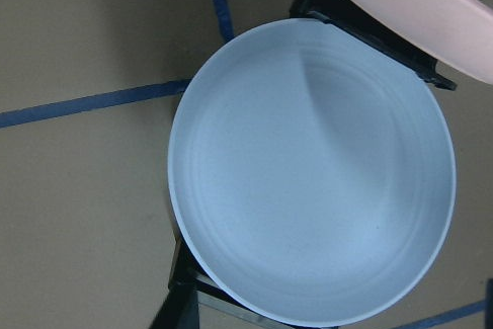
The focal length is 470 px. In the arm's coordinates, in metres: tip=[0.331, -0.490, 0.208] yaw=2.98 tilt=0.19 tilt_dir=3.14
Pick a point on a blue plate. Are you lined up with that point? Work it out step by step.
Blue plate: at (308, 174)
Spot straight below the gripper: (273, 185)
Error right in the image ≈ 0.026 m
Error up in the image ≈ 0.006 m
Image right, in the arm's axes = (cos(yaw), sin(yaw)) = (cos(2.98), sin(2.98)) = (-0.987, 0.161)
Image up, in the arm's axes = (-sin(yaw), cos(yaw)) = (-0.161, -0.987)
Move = error right × image right + error up × image up = 0.026 × (-0.987, 0.161) + 0.006 × (-0.161, -0.987) = (-0.027, -0.002) m
Target = tip + move = (0.331, -0.490) + (-0.027, -0.002) = (0.304, -0.492) m
Length of the move = √((-0.027)² + (-0.002)²) = 0.027 m
Lined up (within 0.02 m)? 0.027 ≥ 0.02, so no
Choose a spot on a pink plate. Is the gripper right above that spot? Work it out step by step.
Pink plate: at (430, 2)
Spot straight below the gripper: (273, 185)
Error right in the image ≈ 0.046 m
Error up in the image ≈ 0.103 m
Image right, in the arm's axes = (cos(yaw), sin(yaw)) = (cos(2.98), sin(2.98)) = (-0.987, 0.161)
Image up, in the arm's axes = (-sin(yaw), cos(yaw)) = (-0.161, -0.987)
Move = error right × image right + error up × image up = 0.046 × (-0.987, 0.161) + 0.103 × (-0.161, -0.987) = (-0.062, -0.094) m
Target = tip + move = (0.331, -0.490) + (-0.062, -0.094) = (0.269, -0.584) m
Length of the move = √((-0.062)² + (-0.094)²) = 0.113 m
Lined up (within 0.02 m)? 0.113 ≥ 0.02, so no
